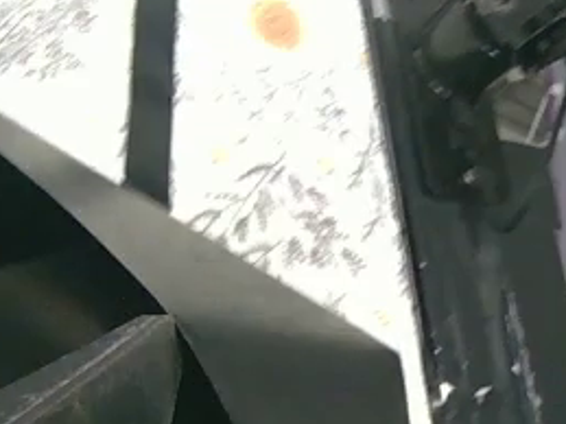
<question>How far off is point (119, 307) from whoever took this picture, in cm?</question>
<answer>41.9cm.</answer>
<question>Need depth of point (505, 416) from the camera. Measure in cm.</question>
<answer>49.6cm.</answer>
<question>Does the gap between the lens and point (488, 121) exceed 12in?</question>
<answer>Yes.</answer>
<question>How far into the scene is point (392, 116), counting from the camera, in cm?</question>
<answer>54.8cm.</answer>
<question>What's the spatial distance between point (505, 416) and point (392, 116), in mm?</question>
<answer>200mm.</answer>
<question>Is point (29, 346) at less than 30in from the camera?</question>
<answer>Yes.</answer>
